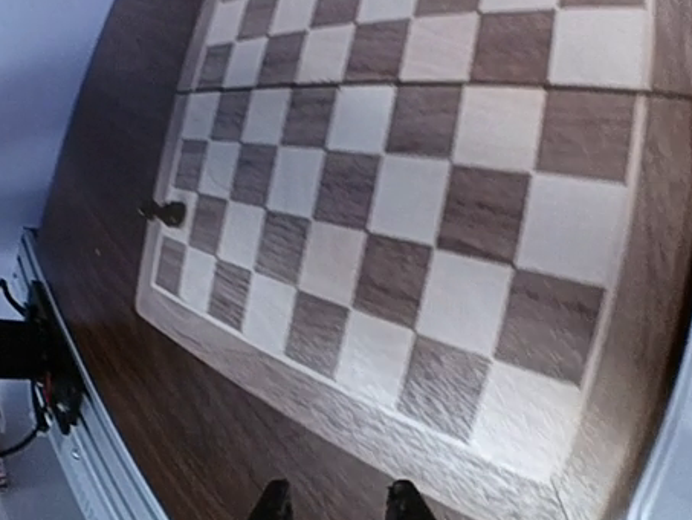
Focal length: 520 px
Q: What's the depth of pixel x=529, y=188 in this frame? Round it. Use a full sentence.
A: The range from the camera to pixel x=529, y=188 is 6 inches.
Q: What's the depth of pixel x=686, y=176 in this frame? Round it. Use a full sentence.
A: The range from the camera to pixel x=686, y=176 is 5 inches.
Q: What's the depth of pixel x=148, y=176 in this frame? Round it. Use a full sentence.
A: The range from the camera to pixel x=148, y=176 is 15 inches.
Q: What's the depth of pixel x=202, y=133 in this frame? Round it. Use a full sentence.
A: The range from the camera to pixel x=202, y=133 is 11 inches.
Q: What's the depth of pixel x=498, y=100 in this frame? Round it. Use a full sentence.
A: The range from the camera to pixel x=498, y=100 is 6 inches.
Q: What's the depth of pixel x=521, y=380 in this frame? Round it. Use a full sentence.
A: The range from the camera to pixel x=521, y=380 is 6 inches.
